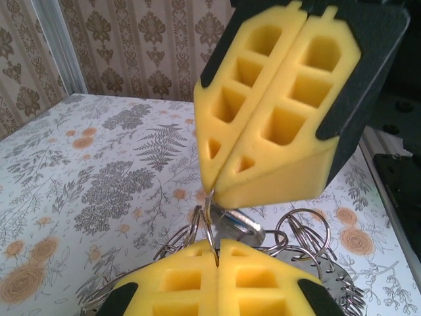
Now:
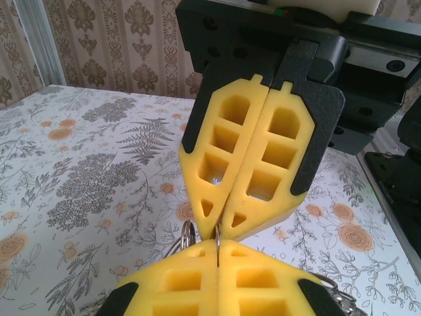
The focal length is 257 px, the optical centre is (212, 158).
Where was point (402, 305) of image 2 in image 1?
[397, 308]
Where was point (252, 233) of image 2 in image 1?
moved
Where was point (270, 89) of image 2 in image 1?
moved
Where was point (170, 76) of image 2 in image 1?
[183, 81]
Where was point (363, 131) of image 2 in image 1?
moved
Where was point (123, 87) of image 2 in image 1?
[140, 92]
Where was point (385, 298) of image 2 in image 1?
[380, 301]
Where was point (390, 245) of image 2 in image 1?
[391, 249]
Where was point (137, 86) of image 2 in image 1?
[153, 91]
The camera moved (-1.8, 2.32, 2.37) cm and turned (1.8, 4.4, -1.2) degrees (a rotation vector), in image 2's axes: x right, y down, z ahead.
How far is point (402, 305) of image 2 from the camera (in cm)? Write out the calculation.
Match in image 1: (397, 308)
Lens distortion: small
Without the rotation = (397, 308) rotated by (-1.8, -4.4, 1.2) degrees = (369, 315)
Disparity in x = 369 - 402 = -33 px
Pixels from centre = 369 - 212 = 157 px
Depth = (focal length * move right - pixels from centre * move ahead) / disparity = (257 * (-1.8) - 157 * 2.37) / (-33) = (-462.6 - 372.09) / (-33) = -834.69 / (-33) = 25.3 cm
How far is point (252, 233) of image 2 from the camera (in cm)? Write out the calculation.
Match in image 1: it moved, so can't triangulate
Depth by eye ≈ 10.0 cm
